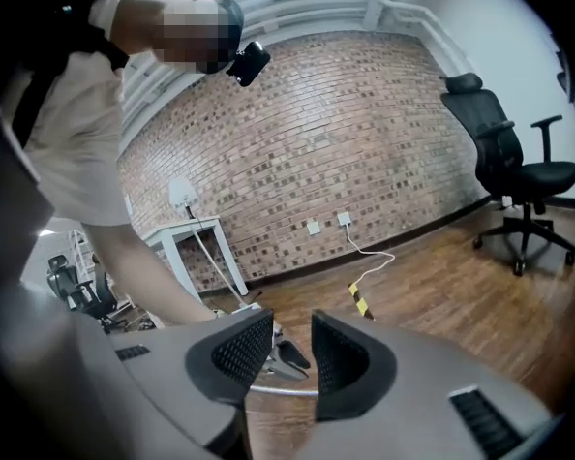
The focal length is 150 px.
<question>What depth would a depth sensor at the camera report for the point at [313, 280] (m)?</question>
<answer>Roughly 1.065 meters</answer>
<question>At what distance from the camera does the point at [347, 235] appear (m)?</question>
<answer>Roughly 1.082 meters</answer>
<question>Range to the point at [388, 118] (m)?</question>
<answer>Roughly 0.866 meters</answer>
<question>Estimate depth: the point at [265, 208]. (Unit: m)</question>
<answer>Roughly 1.141 meters</answer>
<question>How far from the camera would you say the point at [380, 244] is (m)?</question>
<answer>Roughly 1.046 meters</answer>
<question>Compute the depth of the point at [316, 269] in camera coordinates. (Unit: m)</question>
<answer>Roughly 1.144 meters</answer>
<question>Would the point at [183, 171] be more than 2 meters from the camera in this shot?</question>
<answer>No</answer>
